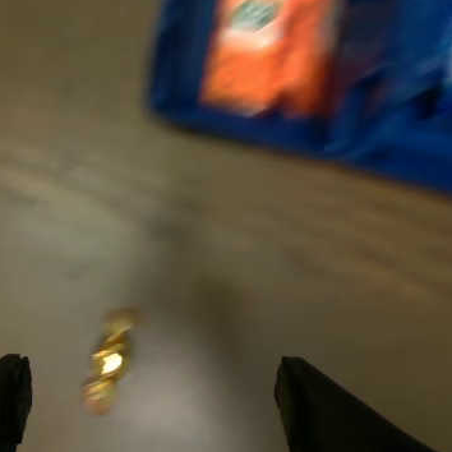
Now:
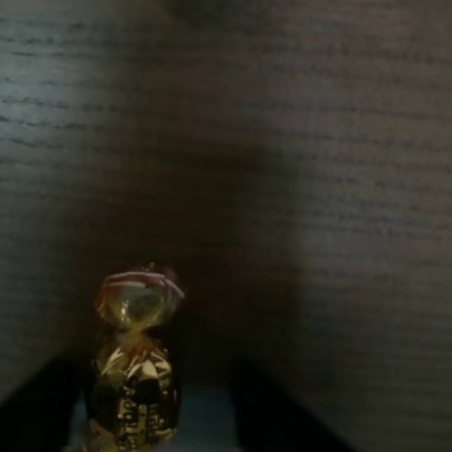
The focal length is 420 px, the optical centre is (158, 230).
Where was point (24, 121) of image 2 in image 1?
[93, 252]
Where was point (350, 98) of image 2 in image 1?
[205, 261]
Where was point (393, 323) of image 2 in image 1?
[220, 350]
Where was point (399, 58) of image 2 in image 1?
[222, 250]
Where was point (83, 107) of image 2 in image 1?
[114, 251]
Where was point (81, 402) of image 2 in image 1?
moved
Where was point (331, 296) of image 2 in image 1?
[195, 334]
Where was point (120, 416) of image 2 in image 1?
on the gripper
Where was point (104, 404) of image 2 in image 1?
on the gripper
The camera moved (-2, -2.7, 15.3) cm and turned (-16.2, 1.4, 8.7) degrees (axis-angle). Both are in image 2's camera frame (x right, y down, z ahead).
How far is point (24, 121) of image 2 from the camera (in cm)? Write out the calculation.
In image 1: (93, 252)
Lens distortion: small
Without the rotation = (93, 252) rotated by (16.2, -1.4, -8.7) degrees = (76, 143)
Parallax in x = 76 - 24 = 52 px
Pixels from centre = 76 - 158 = -82 px
Depth = (focal length * move right - pixels from centre * move ahead) / parallax = (420 * (-2) - (-82) * 15.3) / 52 = (-840 - (-1254.6)) / 52 = 414.6 / 52 = 8.0 cm
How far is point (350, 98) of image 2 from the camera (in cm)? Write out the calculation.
In image 1: (205, 261)
Lens distortion: small
Without the rotation = (205, 261) rotated by (16.2, -1.4, -8.7) degrees = (191, 134)
Parallax in x = 191 - 350 = -159 px
Pixels from centre = 191 - 158 = 33 px
Depth = (focal length * move right - pixels from centre * move ahead) / parallax = (420 * (-2) - 33 * 15.3) / (-159) = (-840 - 504.9) / (-159) = -1344.9 / (-159) = 8.5 cm
